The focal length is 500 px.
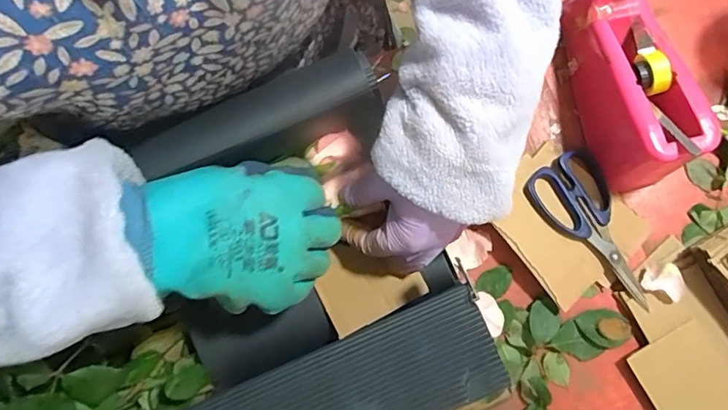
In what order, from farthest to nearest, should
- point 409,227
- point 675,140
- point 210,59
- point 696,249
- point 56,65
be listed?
point 696,249 → point 675,140 → point 409,227 → point 210,59 → point 56,65

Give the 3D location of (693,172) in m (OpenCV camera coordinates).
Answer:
(0.338, -0.033, 0.480)

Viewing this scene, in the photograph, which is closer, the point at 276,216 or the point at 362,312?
the point at 276,216

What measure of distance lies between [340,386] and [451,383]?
7.0cm

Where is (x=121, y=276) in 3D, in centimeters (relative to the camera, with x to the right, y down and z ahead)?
(-12.6, 3.8, 28.2)

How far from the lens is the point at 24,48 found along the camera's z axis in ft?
0.719

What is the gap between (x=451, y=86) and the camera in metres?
0.291

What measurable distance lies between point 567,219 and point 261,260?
0.301 metres

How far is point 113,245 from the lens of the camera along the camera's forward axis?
0.278 meters

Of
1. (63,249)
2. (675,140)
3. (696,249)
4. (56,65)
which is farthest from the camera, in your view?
(696,249)

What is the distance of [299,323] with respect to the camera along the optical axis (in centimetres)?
41.9

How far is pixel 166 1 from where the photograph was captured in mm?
240

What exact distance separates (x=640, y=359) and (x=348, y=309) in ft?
0.922

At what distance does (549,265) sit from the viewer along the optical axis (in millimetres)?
458

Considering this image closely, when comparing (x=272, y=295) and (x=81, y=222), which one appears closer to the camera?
(x=81, y=222)

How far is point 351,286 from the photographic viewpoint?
41.0 cm

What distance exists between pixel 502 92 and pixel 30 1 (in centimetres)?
22.7

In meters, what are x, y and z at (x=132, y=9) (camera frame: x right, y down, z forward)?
(-0.099, -0.085, 0.229)

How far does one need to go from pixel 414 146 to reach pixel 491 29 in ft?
0.268

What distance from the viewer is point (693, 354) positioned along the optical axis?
0.448m

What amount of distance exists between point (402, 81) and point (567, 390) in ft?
1.137

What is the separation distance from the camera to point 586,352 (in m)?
0.469
